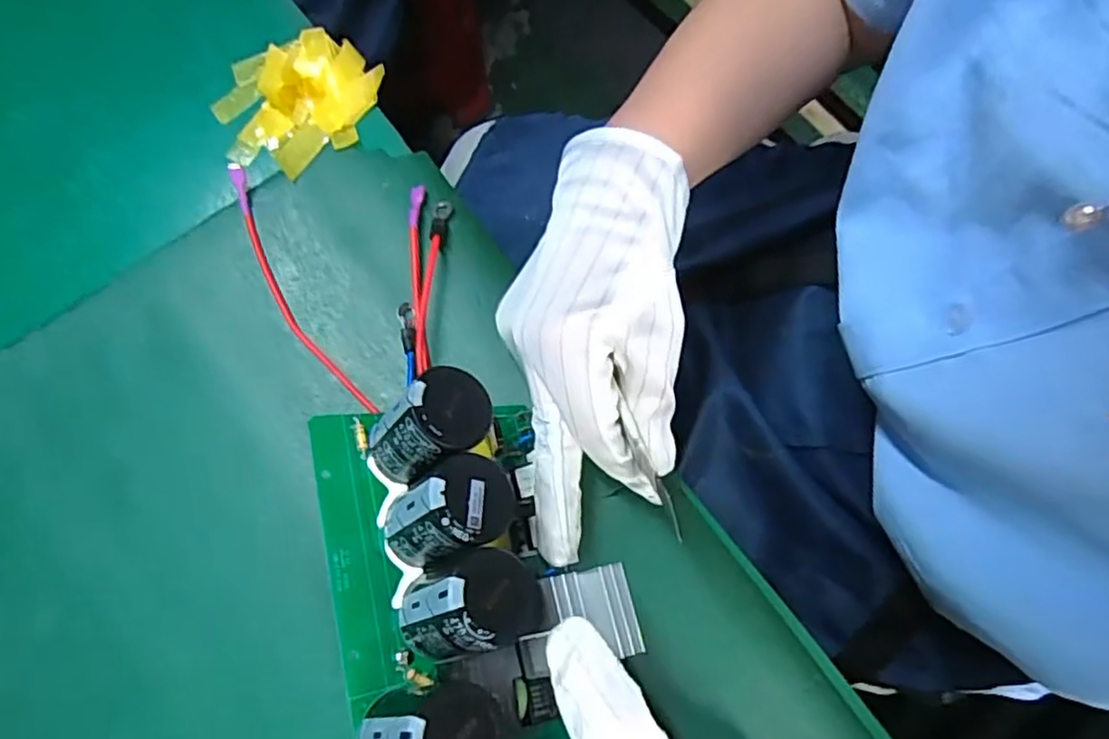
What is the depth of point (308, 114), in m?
0.369
